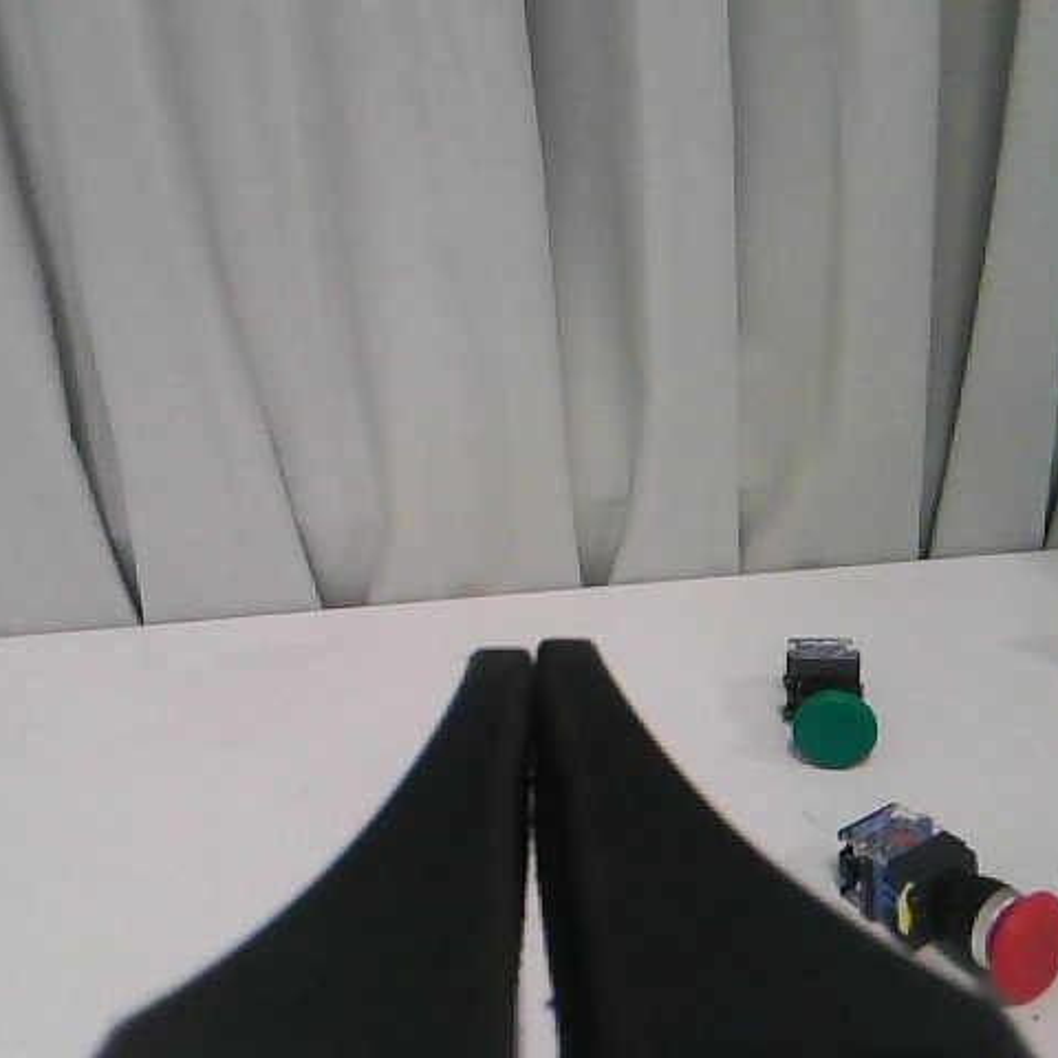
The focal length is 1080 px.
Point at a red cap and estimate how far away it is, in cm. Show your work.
Location: (1028, 946)
Opposite edges: (1029, 895), (1029, 1001)
Size in the image = 1001 - 895 = 106 px
Real size ≈ 3.6 cm
Distance from the camera = focal length * real size / size in the image = 1080 * 3.6 / 106 = 36.7 cm
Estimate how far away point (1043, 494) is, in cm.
71.0
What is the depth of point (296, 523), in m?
0.687
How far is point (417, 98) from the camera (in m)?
0.590
